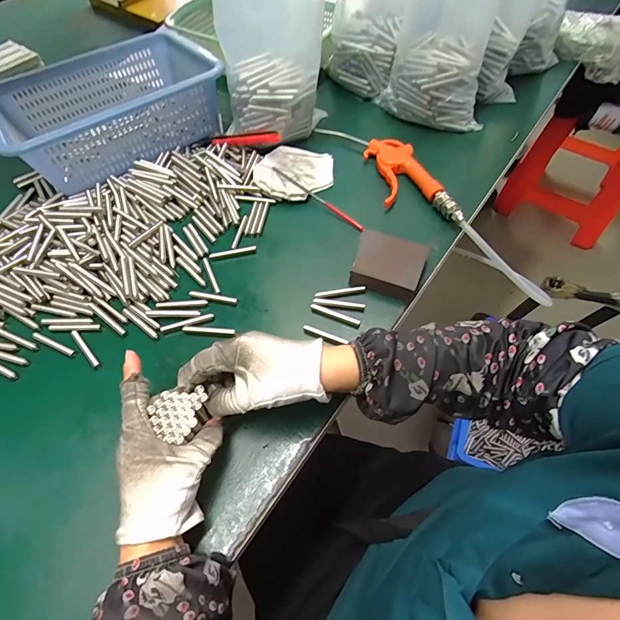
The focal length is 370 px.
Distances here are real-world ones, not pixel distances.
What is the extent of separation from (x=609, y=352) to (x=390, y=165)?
37.6 centimetres

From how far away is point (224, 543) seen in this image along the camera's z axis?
0.305 m

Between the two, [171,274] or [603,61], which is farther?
[603,61]

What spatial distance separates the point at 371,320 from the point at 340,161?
0.281m

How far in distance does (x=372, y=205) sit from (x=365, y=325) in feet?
0.653

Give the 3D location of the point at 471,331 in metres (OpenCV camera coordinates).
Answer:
(0.141, 0.019, 0.325)

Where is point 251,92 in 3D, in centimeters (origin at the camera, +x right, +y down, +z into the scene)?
(-8.2, -30.6, 52.4)

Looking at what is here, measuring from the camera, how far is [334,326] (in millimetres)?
409

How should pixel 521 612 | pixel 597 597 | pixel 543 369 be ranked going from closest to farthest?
pixel 597 597 → pixel 521 612 → pixel 543 369

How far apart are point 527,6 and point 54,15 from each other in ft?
3.552

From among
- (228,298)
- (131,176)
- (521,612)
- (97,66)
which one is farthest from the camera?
(97,66)

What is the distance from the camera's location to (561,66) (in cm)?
72.3

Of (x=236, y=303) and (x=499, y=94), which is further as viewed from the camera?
(x=499, y=94)

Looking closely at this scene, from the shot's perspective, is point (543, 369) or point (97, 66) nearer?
point (543, 369)

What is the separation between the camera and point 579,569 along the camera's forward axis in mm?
174

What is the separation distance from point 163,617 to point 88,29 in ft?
4.208

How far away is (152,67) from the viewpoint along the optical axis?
0.643 meters

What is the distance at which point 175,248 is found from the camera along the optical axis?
475mm

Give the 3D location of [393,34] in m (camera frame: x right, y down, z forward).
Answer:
(0.138, -0.454, 0.614)

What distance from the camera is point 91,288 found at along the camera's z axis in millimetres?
439

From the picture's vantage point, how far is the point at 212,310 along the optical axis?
425 mm

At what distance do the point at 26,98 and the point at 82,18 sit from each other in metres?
0.586

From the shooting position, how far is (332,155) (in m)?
0.569
